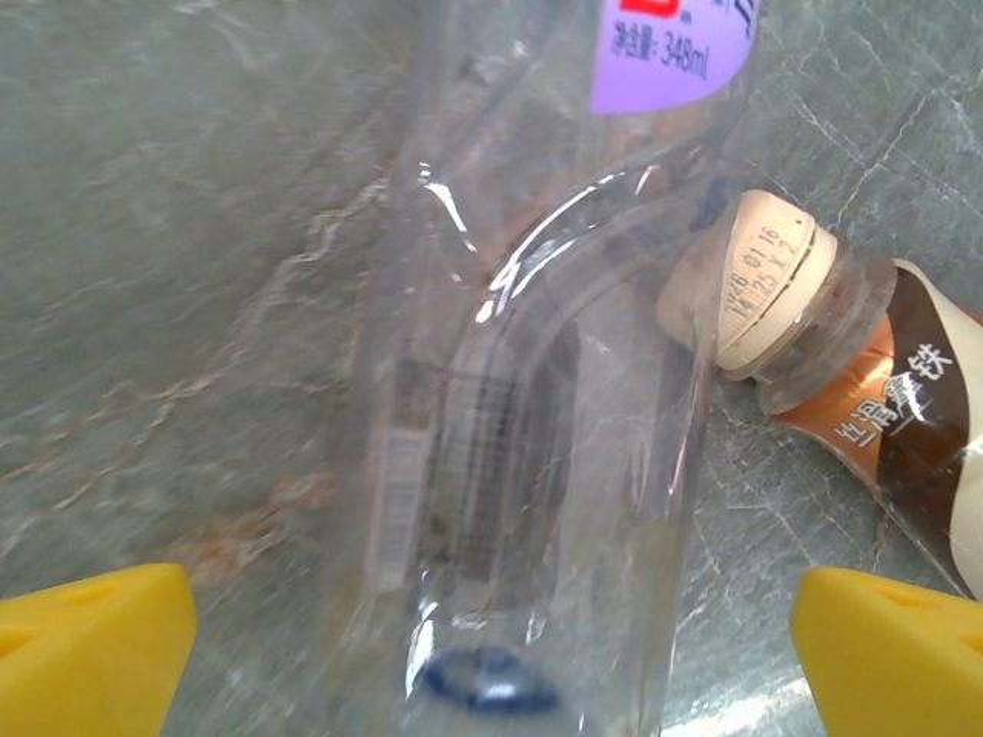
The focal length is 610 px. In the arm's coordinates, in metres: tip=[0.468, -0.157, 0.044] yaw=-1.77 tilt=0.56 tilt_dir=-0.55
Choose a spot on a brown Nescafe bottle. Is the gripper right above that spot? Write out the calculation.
Brown Nescafe bottle: at (857, 353)
Going straight down, the gripper lands at: (463, 551)
Error right in the image ≈ 0.062 m
Error up in the image ≈ 0.037 m
Image right, in the arm's axes = (cos(yaw), sin(yaw)) = (cos(-1.77), sin(-1.77)) = (-0.198, -0.980)
Image up, in the arm's axes = (-sin(yaw), cos(yaw)) = (0.980, -0.198)
Move = error right × image right + error up × image up = 0.062 × (-0.198, -0.980) + 0.037 × (0.980, -0.198) = (0.024, -0.068) m
New position = tip + move = (0.468, -0.157) + (0.024, -0.068) = (0.492, -0.225) m
Distance to move = √(0.024² + (-0.068)²) = 0.072 m
Lined up (within 0.02 m)? 0.072 ≥ 0.02, so no
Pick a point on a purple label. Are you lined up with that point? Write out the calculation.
Purple label: at (667, 52)
Going straight down, the gripper lands at: (463, 551)
Error right in the image ≈ 0.018 m
Error up in the image ≈ 0.073 m
Image right, in the arm's axes = (cos(yaw), sin(yaw)) = (cos(-1.77), sin(-1.77)) = (-0.198, -0.980)
Image up, in the arm's axes = (-sin(yaw), cos(yaw)) = (0.980, -0.198)
Move = error right × image right + error up × image up = 0.018 × (-0.198, -0.980) + 0.073 × (0.980, -0.198) = (0.068, -0.032) m
New position = tip + move = (0.468, -0.157) + (0.068, -0.032) = (0.536, -0.189) m
Distance to move = √(0.068² + (-0.032)²) = 0.075 m
Lined up (within 0.02 m)? 0.075 ≥ 0.02, so no
